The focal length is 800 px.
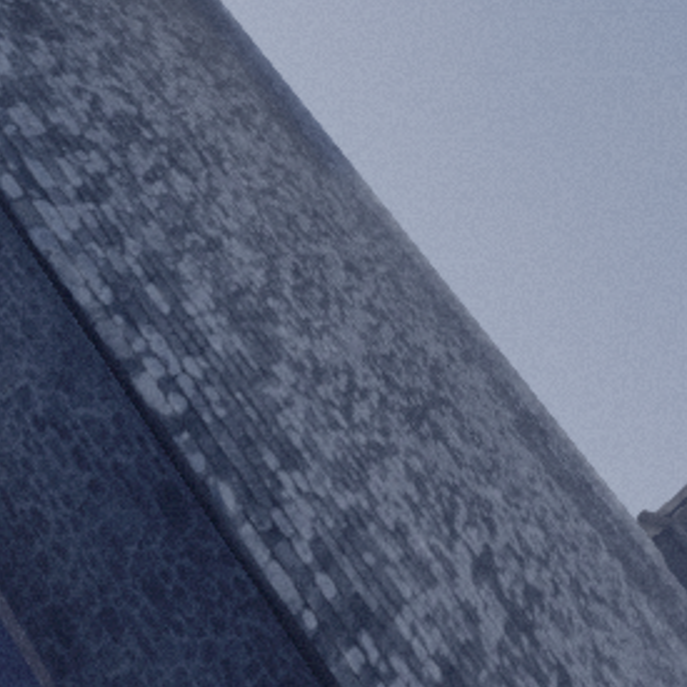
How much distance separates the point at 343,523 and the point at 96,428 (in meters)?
3.92

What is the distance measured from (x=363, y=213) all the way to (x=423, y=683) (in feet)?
31.3

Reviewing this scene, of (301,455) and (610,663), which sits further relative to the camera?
(610,663)

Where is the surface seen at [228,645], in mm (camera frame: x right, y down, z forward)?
(-1558, 3770, 11163)

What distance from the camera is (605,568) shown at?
674 inches

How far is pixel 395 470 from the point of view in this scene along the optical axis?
1397 centimetres

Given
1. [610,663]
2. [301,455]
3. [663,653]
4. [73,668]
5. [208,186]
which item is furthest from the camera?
[663,653]

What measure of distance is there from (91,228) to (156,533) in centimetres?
455

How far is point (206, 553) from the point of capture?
11.2 metres

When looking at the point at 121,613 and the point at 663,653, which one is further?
the point at 663,653

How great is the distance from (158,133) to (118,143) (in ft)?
3.58

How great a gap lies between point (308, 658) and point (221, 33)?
13360 millimetres

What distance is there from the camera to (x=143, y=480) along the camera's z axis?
1123 cm

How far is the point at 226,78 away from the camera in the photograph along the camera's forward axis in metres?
16.9

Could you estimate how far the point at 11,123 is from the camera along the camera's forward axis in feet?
39.3

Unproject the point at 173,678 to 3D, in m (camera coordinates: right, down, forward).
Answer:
(-2.25, 4.14, 11.07)

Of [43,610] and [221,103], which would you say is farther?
[221,103]

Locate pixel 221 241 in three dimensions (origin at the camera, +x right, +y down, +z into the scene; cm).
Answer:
(-221, -187, 1394)

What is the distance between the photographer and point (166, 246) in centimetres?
1295

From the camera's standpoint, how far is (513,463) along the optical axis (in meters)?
16.8

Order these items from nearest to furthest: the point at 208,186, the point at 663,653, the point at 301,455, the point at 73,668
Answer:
the point at 73,668
the point at 301,455
the point at 208,186
the point at 663,653

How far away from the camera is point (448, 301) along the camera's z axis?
18.3m

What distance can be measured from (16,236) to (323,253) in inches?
250
